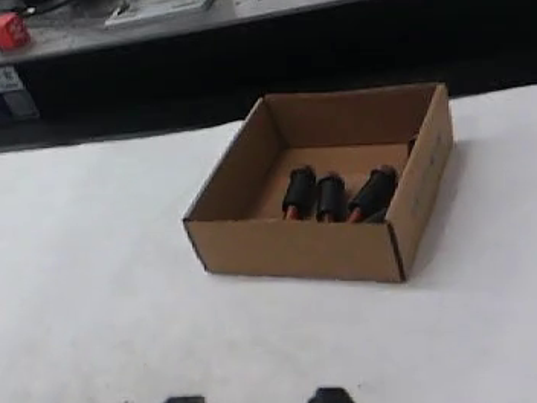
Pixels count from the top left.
For the cardboard box, the width is 169 millimetres.
Looking through the camera, the cardboard box is about 629 millimetres away.
